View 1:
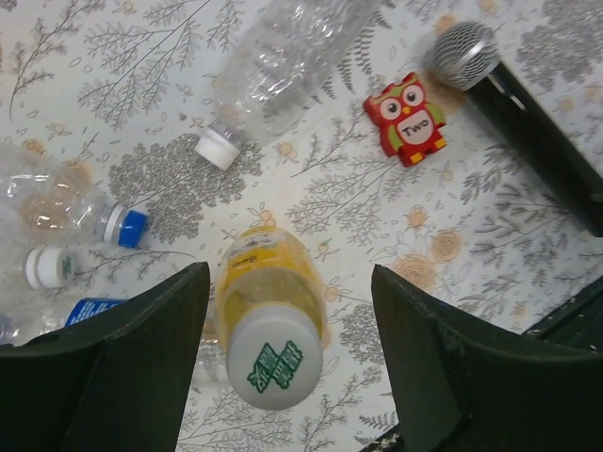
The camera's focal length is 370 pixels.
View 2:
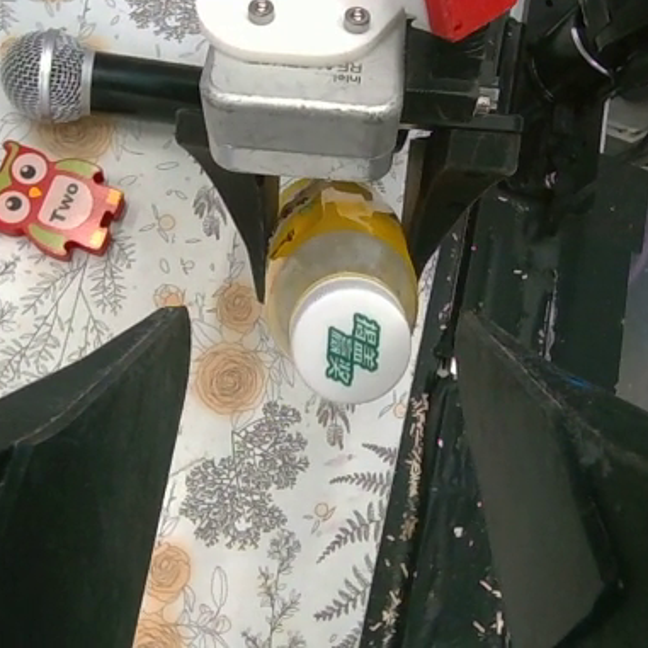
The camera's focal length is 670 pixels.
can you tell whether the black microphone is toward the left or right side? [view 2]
Left
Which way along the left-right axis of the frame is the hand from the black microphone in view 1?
Left
